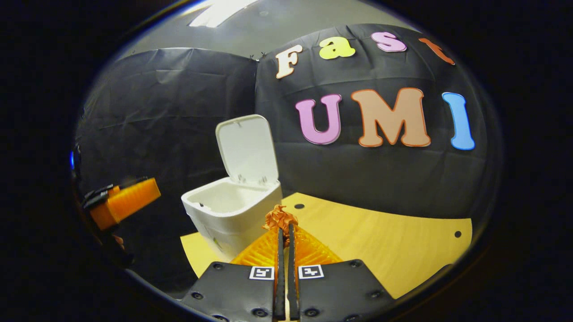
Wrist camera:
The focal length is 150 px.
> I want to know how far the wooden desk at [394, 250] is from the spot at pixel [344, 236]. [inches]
7.6 in
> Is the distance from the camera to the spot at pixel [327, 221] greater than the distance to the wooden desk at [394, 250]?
Yes
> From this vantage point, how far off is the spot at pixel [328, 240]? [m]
0.431 m
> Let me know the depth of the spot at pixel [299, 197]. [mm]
816 mm
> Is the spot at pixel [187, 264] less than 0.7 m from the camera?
No
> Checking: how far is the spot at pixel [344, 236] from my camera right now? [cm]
43.9 cm
